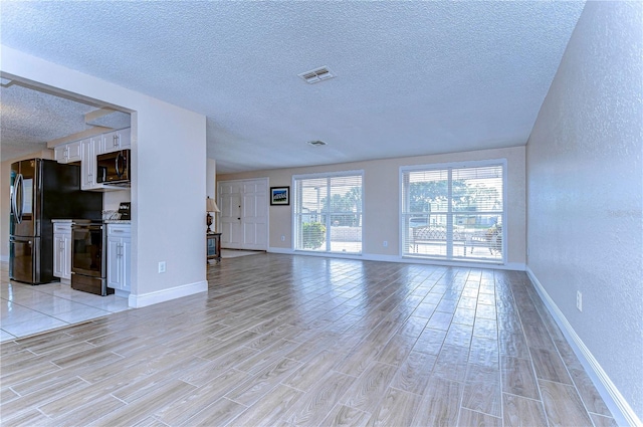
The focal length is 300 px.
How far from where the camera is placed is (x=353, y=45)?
2.24 m

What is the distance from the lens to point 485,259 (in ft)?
18.9

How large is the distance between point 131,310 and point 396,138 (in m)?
4.27

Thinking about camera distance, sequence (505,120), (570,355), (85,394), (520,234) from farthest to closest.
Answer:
(520,234) > (505,120) > (570,355) > (85,394)

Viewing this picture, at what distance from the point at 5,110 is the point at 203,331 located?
145 inches

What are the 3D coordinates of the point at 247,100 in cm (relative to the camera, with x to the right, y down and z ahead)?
(-82, -125, 334)

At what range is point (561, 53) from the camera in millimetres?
2340

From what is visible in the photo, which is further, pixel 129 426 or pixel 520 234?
pixel 520 234

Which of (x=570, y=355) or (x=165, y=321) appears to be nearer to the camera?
(x=570, y=355)

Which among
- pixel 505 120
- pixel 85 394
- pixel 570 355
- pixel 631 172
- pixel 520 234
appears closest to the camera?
pixel 631 172

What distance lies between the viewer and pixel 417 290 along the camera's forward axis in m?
3.89

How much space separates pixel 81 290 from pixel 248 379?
3422mm

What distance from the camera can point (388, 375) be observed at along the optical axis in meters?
1.80

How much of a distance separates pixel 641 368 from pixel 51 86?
4.14 m

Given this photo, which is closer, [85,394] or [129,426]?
[129,426]

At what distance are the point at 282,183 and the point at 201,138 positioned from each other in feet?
14.2

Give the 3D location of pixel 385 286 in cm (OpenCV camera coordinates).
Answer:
(87, 100, 413)

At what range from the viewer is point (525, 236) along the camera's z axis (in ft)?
17.5

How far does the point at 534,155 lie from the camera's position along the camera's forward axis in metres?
4.14

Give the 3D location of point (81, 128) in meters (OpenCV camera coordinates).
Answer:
(-3.36, -1.20, 4.23)

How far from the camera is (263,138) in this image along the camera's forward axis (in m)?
4.93

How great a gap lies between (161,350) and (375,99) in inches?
120

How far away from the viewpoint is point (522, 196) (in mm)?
5426
